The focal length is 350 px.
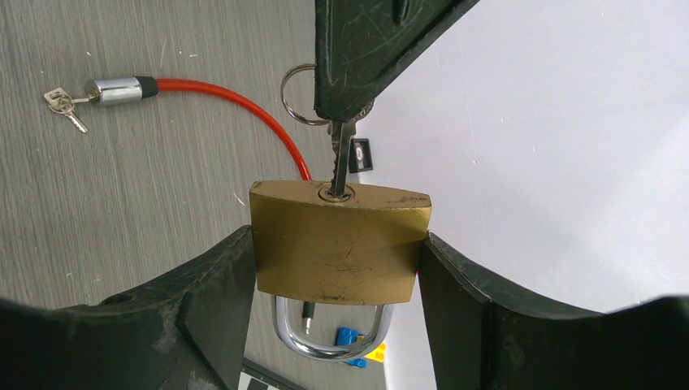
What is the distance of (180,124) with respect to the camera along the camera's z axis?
0.405m

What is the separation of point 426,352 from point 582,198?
0.426 meters

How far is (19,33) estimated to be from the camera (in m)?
0.289

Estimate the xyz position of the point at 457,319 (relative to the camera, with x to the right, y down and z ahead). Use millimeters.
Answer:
(30, 34, 95)

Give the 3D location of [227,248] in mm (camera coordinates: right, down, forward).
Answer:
(-39, 17, 116)

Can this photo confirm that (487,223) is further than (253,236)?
Yes

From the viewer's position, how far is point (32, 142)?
0.288 m

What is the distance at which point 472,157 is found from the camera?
660 mm

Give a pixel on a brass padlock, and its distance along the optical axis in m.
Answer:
(340,244), 0.131 m

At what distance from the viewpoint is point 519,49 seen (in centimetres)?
60.6

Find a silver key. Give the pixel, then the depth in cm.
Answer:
(343,149), 12.3 cm

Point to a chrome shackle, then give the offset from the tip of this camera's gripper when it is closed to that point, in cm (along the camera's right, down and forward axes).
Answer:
(327, 353), offset (-0.6, 5.4, 0.8)

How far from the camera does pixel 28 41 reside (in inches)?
11.53

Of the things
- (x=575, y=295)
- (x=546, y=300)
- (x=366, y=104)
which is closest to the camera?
(x=546, y=300)

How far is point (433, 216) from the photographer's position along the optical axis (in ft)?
2.323

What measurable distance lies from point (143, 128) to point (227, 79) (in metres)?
0.144

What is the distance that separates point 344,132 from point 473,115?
0.599m

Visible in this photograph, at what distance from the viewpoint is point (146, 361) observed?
0.062 meters

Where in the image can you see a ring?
(297, 93)
